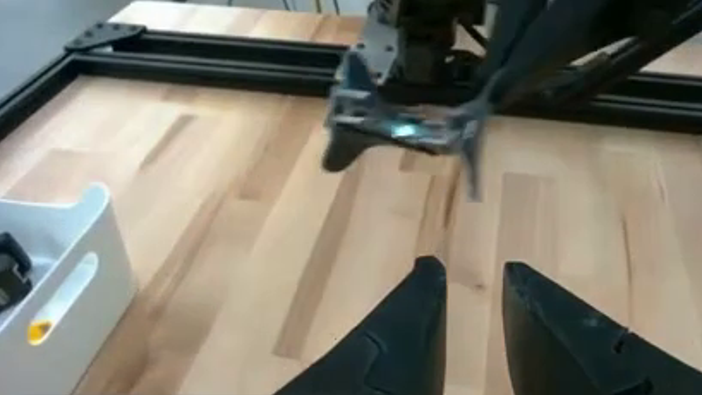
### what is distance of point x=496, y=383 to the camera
Somewhere near 33.2 cm.

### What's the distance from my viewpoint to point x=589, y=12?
The depth is 14.8 cm.

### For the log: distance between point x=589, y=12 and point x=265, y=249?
It's about 32.4 cm.

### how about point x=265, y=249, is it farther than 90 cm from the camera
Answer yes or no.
no

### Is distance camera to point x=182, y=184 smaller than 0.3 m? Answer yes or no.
no

